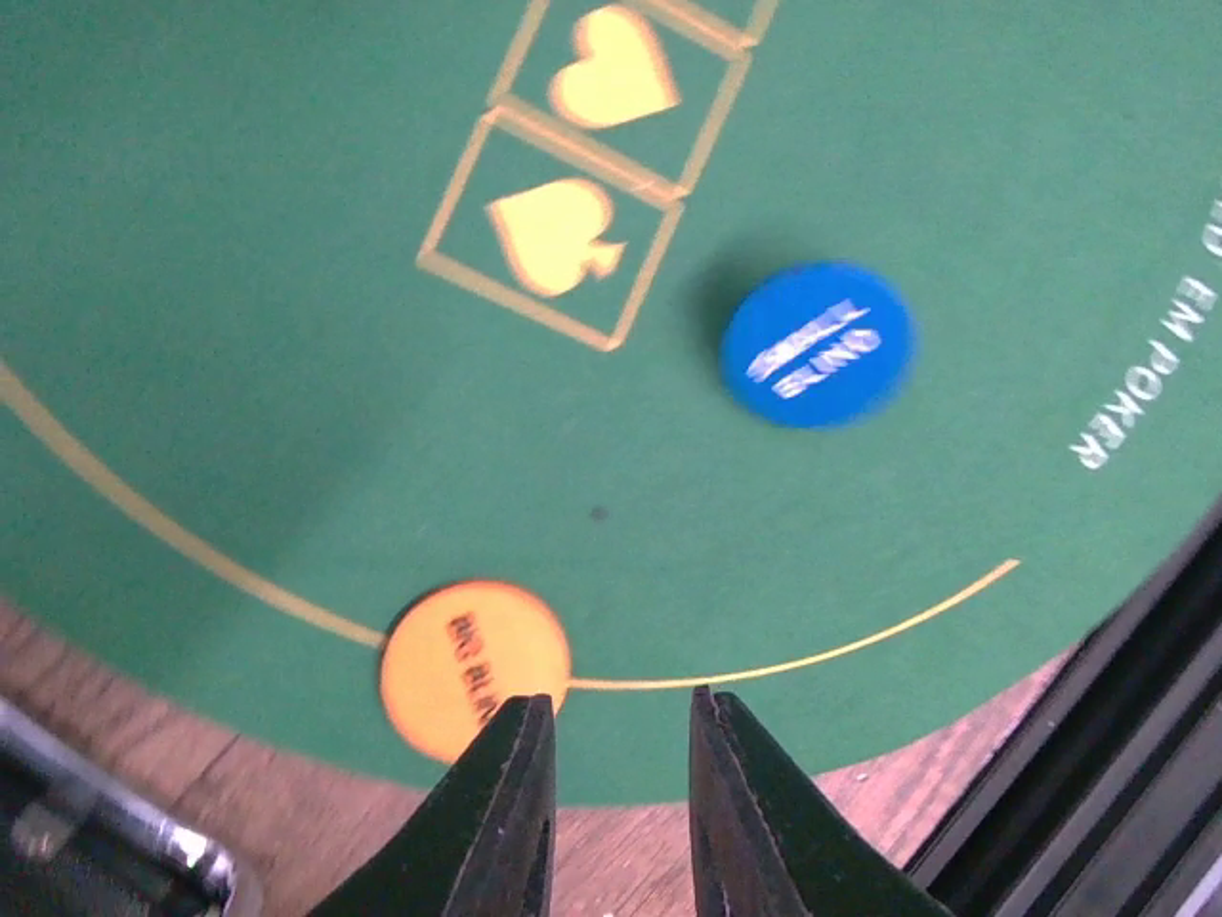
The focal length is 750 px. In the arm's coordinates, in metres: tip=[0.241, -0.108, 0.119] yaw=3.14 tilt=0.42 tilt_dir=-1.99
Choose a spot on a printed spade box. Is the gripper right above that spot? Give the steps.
Printed spade box: pixel (558, 237)
Spot straight below the gripper: (551, 571)
Offset right in the image ≈ 0.003 m
Offset up in the image ≈ 0.090 m
Image right, in the arm's axes = (cos(yaw), sin(yaw)) = (cos(3.14), sin(3.14)) = (-1.000, 0.002)
Image up, in the arm's axes = (-sin(yaw), cos(yaw)) = (-0.002, -1.000)
Move = offset right * image right + offset up * image up = 0.003 * (-1.000, 0.002) + 0.090 * (-0.002, -1.000) = (-0.003, -0.090) m
Goal = tip + move = (0.241, -0.108) + (-0.003, -0.090) = (0.238, -0.198) m
Distance to move = sqrt((-0.003)^2 + (-0.090)^2) = 0.090 m
Lined up (within 0.02 m)? 0.090 >= 0.02, so no
